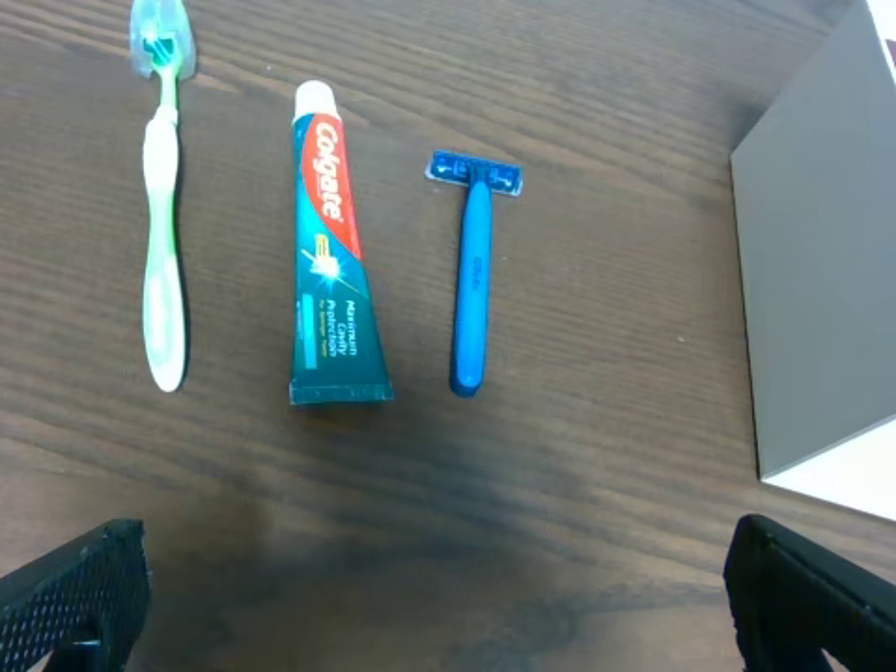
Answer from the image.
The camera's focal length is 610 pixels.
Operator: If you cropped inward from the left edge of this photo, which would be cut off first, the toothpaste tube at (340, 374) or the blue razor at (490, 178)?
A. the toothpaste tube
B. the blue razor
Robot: A
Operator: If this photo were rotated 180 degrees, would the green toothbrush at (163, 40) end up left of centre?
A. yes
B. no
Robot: B
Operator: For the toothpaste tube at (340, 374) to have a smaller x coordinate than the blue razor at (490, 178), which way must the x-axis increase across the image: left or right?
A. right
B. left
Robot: A
